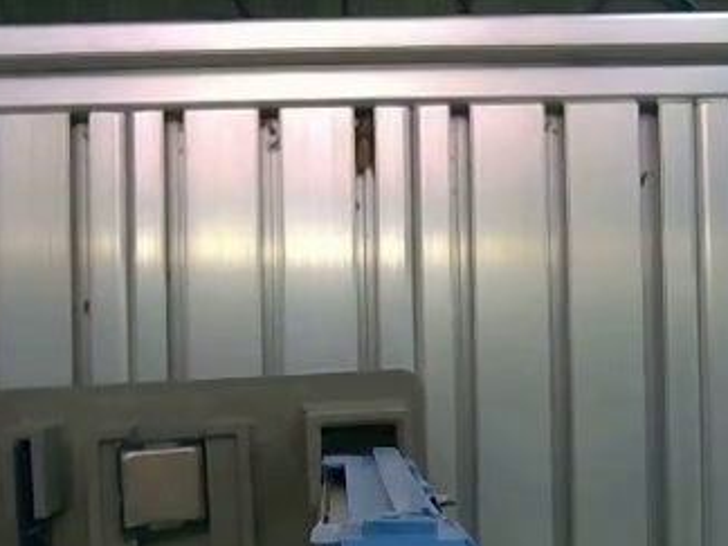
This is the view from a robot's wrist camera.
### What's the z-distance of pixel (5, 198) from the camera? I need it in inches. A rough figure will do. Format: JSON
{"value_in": 15}

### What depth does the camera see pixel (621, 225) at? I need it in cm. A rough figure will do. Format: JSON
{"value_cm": 38}

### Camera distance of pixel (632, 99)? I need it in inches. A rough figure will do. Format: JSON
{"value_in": 15}

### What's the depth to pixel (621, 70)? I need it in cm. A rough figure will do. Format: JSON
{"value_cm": 39}

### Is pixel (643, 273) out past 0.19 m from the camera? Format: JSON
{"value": true}

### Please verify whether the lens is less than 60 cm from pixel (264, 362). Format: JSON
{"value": true}

